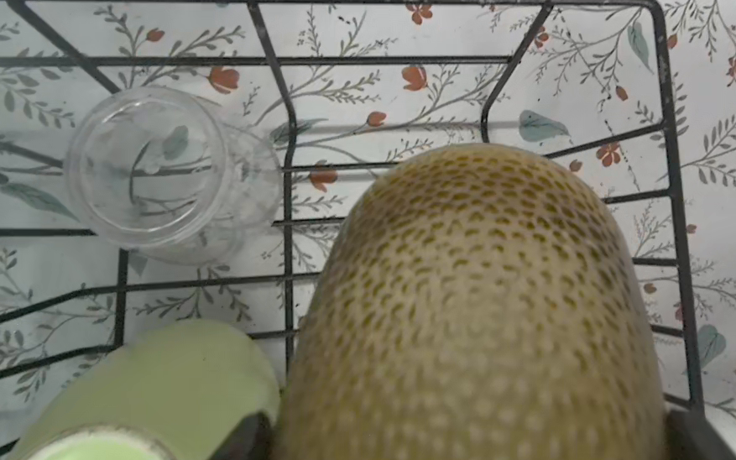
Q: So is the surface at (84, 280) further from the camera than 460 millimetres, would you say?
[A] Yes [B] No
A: B
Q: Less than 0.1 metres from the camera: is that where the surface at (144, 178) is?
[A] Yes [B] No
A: B
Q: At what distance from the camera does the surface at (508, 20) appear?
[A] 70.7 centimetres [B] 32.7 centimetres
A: B
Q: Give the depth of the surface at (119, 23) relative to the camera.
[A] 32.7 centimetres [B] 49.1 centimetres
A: A
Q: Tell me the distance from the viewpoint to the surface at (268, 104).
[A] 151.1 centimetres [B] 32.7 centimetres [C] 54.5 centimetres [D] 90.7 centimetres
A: B
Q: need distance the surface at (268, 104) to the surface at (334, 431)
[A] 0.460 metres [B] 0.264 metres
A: B
